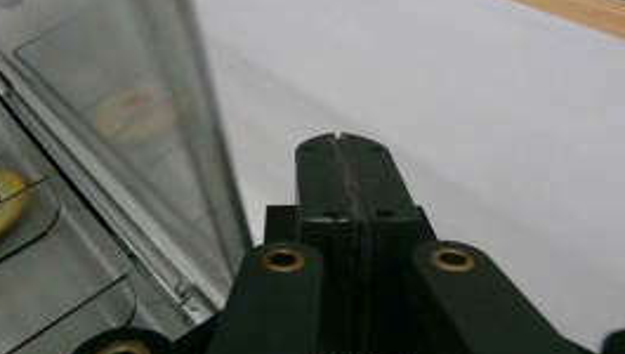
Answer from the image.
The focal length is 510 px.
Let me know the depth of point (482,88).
26.0 centimetres
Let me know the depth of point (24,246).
19.3 centimetres
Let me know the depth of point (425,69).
27.4 centimetres
